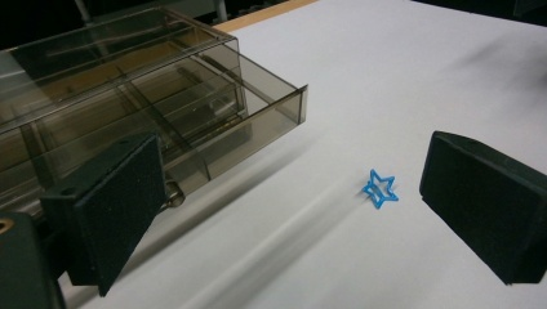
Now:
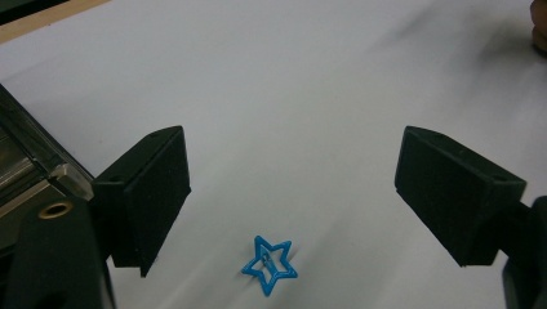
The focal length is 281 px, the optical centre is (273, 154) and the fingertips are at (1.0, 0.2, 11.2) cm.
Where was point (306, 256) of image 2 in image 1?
[404, 190]
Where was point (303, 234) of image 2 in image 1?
[402, 178]
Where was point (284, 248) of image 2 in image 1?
[389, 181]
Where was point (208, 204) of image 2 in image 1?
[338, 146]
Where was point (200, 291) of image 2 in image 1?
[332, 200]
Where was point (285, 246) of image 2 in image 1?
[390, 179]
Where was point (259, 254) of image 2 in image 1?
[373, 182]
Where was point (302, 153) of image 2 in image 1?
[396, 131]
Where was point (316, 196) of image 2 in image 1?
[409, 156]
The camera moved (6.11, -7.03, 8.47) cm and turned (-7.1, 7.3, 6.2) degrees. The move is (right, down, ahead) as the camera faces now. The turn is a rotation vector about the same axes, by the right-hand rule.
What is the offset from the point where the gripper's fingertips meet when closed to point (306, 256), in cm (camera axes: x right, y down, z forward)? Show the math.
Match in image 1: (404, 190)
Lens distortion: small
Corrected for the turn = (404, 190) rotated by (7.1, -7.3, -6.2) degrees = (363, 142)
Shift in y = 142 - 256 = -114 px
Pixels from centre = 142 - 154 = -12 px
Depth = (focal length * move down - pixels from centre * move ahead) / shift = (281 * (-7.03) - (-12) * 8.47) / (-114) = (-1975.43 - (-101.64)) / (-114) = -1873.79 / (-114) = 16.4 cm
Right of the camera = (x - centre x) * depth / focal length = (306 - 273) * 16.4 / 281 = 1.9 cm
Down from the camera = (y - centre y) * depth / focal length = (256 - 154) * 16.4 / 281 = 6.0 cm
From the fingertips = (right, down, depth) - fingertips = (1.9, 6.0, 16.4) - (1.0, 0.2, 11.2) = (0.9, 5.8, 5.2) cm
Between the fingers? no
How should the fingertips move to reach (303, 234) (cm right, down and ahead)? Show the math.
Match in image 1: (402, 178)
Lens distortion: small
Corrected for the turn = (402, 178) rotated by (7.1, -7.3, -6.2) degrees = (361, 131)
Shift in y = 131 - 234 = -103 px
Pixels from centre = 131 - 154 = -23 px
Depth = (focal length * move down - pixels from centre * move ahead) / shift = (281 * (-7.03) - (-23) * 8.47) / (-103) = (-1975.43 - (-194.81)) / (-103) = -1780.62 / (-103) = 17.3 cm
Right of the camera = (x - centre x) * depth / focal length = (303 - 273) * 17.3 / 281 = 1.8 cm
Down from the camera = (y - centre y) * depth / focal length = (234 - 154) * 17.3 / 281 = 4.9 cm
From the fingertips = (right, down, depth) - fingertips = (1.8, 4.9, 17.3) - (1.0, 0.2, 11.2) = (0.8, 4.7, 6.1) cm
Between the fingers? no
